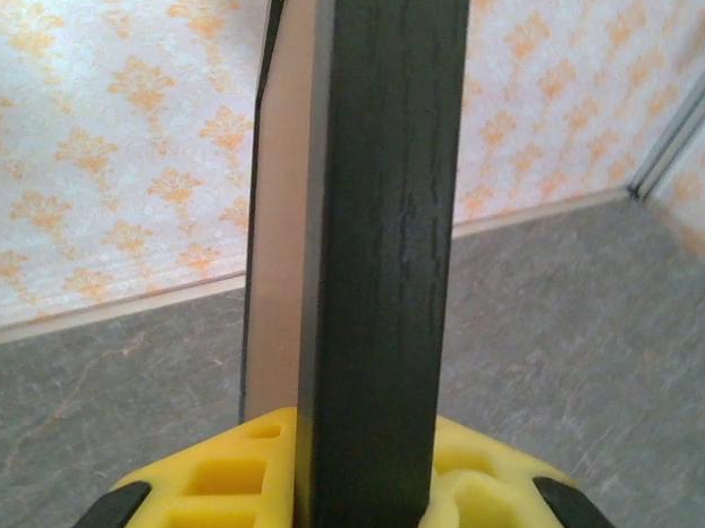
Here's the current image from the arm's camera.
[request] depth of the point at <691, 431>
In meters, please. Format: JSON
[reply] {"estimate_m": 0.516}
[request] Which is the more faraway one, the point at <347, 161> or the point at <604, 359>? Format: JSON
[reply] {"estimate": "point at <604, 359>"}
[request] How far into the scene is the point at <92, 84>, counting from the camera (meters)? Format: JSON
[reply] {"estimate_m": 0.403}
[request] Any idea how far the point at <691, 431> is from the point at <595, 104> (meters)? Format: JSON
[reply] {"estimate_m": 0.441}
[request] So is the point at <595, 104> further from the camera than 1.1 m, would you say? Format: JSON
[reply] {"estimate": false}
